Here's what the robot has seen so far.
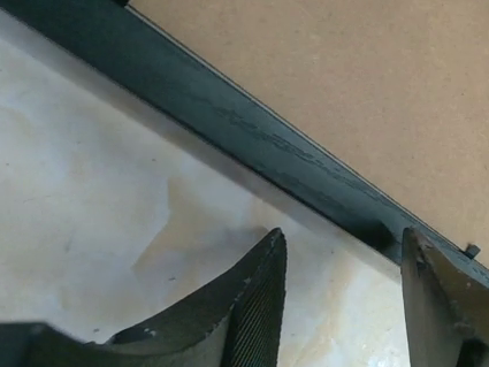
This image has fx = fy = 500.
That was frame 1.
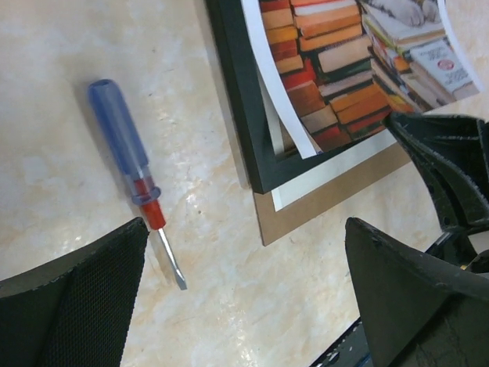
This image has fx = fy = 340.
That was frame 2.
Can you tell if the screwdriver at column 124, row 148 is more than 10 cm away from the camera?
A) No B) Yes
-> B
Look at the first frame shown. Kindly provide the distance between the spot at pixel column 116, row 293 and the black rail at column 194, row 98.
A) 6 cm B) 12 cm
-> A
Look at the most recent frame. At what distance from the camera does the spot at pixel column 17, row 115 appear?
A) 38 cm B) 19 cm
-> B
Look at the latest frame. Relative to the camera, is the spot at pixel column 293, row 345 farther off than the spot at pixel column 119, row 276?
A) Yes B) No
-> A
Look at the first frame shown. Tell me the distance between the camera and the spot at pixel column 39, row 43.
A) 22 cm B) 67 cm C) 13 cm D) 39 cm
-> C
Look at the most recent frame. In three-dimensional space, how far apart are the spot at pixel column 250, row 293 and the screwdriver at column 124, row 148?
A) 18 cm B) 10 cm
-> A
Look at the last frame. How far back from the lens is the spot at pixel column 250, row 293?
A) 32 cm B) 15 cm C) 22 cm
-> A
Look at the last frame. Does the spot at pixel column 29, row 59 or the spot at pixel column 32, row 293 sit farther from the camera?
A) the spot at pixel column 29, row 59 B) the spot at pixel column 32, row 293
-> A
